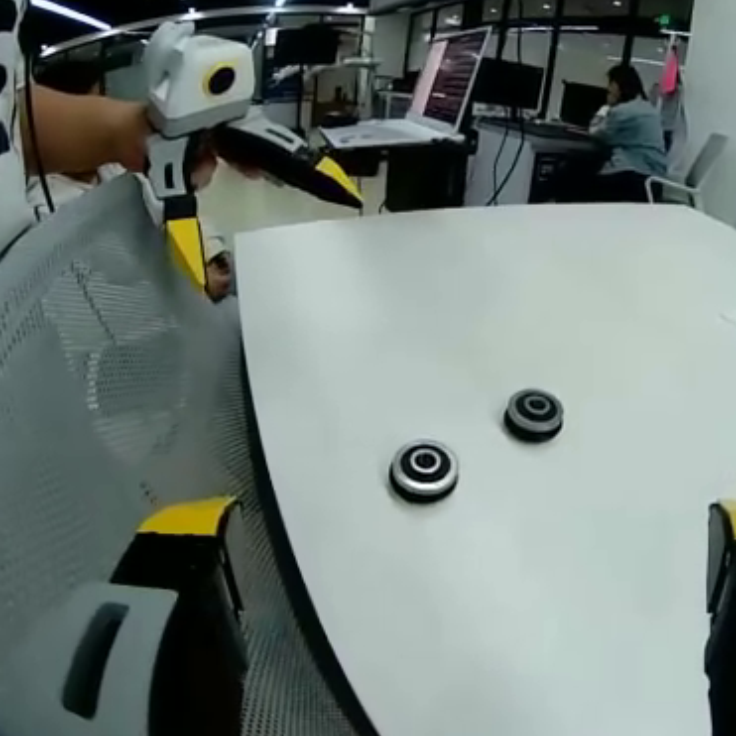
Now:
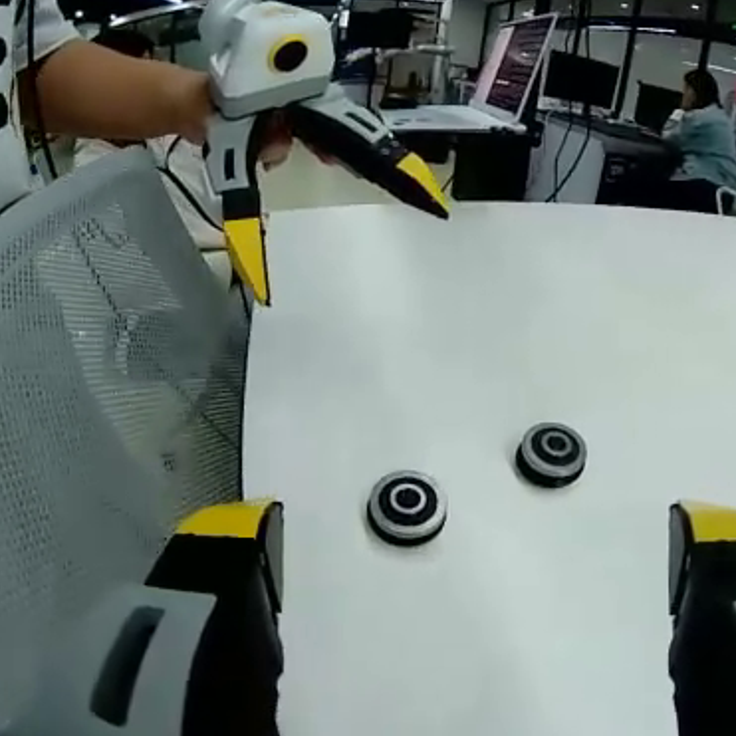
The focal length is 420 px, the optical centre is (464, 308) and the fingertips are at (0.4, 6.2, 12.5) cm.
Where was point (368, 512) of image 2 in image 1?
[390, 477]
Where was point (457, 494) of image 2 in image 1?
[463, 454]
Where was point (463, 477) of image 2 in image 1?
[463, 439]
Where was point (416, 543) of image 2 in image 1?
[437, 498]
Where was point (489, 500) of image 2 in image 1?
[488, 457]
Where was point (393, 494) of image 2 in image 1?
[413, 459]
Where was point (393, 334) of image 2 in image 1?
[365, 332]
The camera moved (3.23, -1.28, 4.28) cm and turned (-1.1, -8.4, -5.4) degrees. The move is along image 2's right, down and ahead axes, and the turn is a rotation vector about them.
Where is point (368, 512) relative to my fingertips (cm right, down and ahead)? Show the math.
In image 1: (390, 477)
Lens distortion: large, but it has little effect on this depth
Without the rotation = (390, 477) rotated by (1.1, 8.4, 5.4) degrees = (438, 460)
Disparity in x = 438 − 368 = 70 px
Pixels from centre = 438 − 464 = -26 px
Depth = (focal length × move right − pixels from centre × move ahead) ÷ disparity = (420 × 3.23 − (-26) × 4.28) ÷ 70 = (1356.6 − (-111.28)) ÷ 70 = 1467.88 ÷ 70 = 21.0 cm
Right of the camera ≈ -5.4 cm
Down from the camera ≈ 11.4 cm
From the fingertips = (right, down, depth) − fingertips = (-5.4, 11.4, 21.0) − (0.4, 6.2, 12.5) = (-5.8, 5.2, 8.5) cm
Between the fingers? no
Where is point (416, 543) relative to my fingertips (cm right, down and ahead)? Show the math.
In image 1: (437, 498)
Lens distortion: large, but it has little effect on this depth
Without the rotation = (437, 498) rotated by (1.1, 8.4, 5.4) degrees = (481, 488)
Disparity in x = 481 − 416 = 65 px
Pixels from centre = 481 − 464 = 17 px
Depth = (focal length × move right − pixels from centre × move ahead) ÷ disparity = (420 × 3.23 − 17 × 4.28) ÷ 65 = (1356.6 − 72.76) ÷ 65 = 1283.84 ÷ 65 = 19.8 cm
Right of the camera ≈ -2.6 cm
Down from the camera ≈ 12.5 cm
From the fingertips = (right, down, depth) − fingertips = (-2.6, 12.5, 19.8) − (0.4, 6.2, 12.5) = (-3.0, 6.3, 7.3) cm
Between the fingers? no
